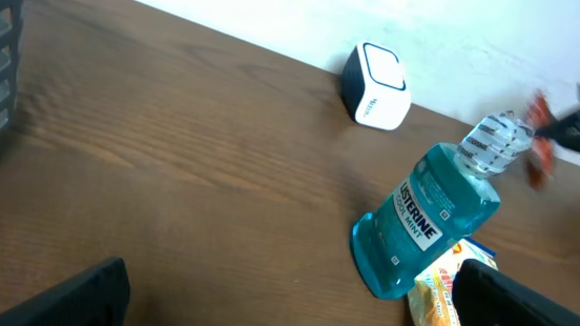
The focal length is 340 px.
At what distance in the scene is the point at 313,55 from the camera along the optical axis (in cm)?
60.6

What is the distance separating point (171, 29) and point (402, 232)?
1.418 ft

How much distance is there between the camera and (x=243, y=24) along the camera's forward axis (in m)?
0.56

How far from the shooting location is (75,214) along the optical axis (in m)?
0.25

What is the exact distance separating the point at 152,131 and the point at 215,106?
0.309ft

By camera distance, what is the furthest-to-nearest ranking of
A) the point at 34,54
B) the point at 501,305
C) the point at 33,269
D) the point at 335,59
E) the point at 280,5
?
the point at 335,59 → the point at 280,5 → the point at 34,54 → the point at 33,269 → the point at 501,305

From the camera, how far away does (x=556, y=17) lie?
0.59 metres

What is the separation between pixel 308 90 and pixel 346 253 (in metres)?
0.29

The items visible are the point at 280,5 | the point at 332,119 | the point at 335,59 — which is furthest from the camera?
the point at 335,59

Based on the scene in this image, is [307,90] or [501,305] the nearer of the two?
[501,305]

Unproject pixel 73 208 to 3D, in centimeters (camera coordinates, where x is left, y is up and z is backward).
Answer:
(15.9, -3.4, -24.9)

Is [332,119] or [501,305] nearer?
[501,305]

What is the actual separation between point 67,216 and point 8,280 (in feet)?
0.17

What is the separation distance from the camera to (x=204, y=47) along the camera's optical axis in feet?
1.65

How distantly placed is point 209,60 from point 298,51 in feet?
0.60

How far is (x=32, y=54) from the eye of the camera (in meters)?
0.35

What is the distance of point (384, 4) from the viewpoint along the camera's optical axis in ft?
1.83

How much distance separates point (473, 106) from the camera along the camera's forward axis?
70.5 cm

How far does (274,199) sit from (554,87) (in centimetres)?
68.3

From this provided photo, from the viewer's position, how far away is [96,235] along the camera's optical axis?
0.24m

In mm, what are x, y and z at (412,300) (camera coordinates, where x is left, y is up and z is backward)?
(-105, -117, -292)

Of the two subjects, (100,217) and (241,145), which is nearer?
(100,217)

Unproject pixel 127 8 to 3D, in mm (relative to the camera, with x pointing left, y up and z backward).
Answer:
(238, 226, -493)
